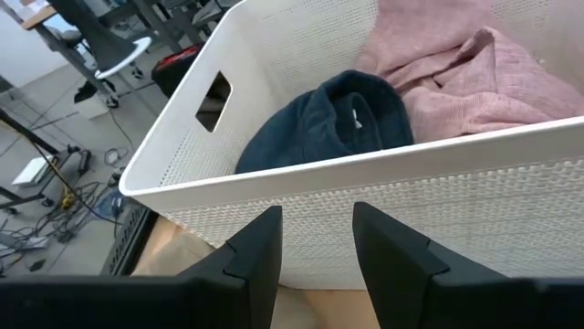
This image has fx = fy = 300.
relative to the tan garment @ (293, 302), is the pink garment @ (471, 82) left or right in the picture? right
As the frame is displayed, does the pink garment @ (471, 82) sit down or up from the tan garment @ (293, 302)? up
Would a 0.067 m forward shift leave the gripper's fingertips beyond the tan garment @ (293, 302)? no
